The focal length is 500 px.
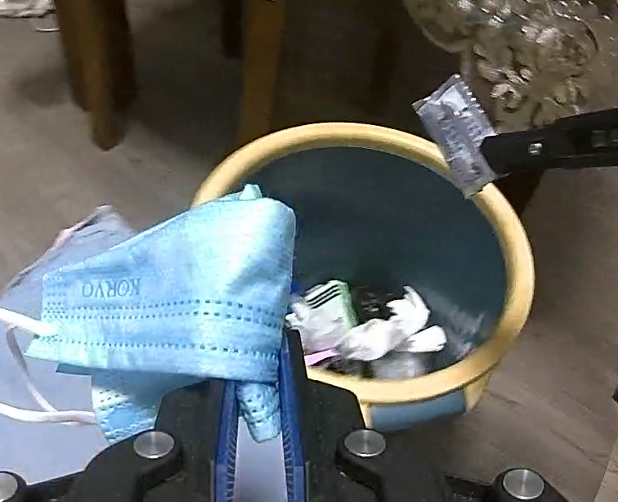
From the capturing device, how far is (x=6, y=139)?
2.572 ft

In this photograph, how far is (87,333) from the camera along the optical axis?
0.12 meters

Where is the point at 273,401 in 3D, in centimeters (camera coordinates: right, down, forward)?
(-0.8, 3.5, 11.2)

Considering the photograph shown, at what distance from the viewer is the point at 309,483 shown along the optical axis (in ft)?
0.24

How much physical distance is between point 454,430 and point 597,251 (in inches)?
16.83

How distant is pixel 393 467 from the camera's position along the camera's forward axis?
0.247 ft

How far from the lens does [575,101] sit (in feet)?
1.18

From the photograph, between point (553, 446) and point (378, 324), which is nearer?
point (378, 324)

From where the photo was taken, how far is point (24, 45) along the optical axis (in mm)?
1009

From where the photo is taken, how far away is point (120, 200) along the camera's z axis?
717 millimetres

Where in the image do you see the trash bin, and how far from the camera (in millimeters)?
(515, 256), 367 millimeters

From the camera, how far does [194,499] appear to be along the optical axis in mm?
70

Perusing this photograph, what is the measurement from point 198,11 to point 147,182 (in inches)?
25.16

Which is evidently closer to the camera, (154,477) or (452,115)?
(154,477)

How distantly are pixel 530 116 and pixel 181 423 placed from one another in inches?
15.64

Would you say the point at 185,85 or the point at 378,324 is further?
the point at 185,85

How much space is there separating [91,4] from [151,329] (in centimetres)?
67.6

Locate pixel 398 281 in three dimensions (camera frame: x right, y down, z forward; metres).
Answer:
(0.098, 0.034, 0.544)

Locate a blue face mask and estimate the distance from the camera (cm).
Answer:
[176,307], 11.4 cm
